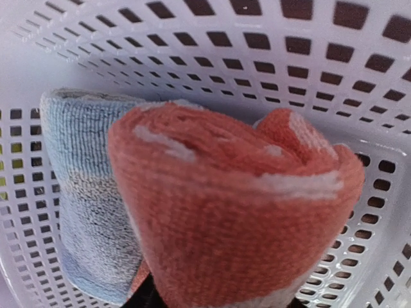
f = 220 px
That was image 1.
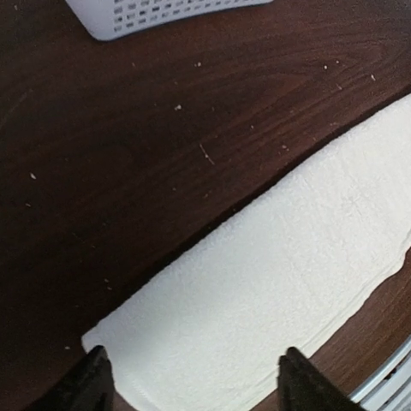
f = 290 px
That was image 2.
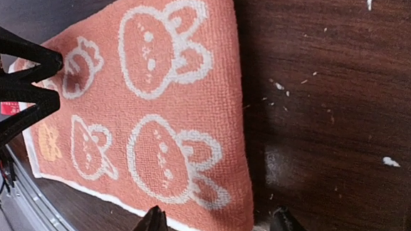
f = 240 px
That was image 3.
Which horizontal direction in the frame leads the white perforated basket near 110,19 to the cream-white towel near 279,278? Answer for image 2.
right
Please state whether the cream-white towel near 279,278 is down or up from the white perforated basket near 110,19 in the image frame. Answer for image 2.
down
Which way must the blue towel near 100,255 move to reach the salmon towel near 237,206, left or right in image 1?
right
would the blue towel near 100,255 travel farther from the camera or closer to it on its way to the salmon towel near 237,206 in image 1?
closer
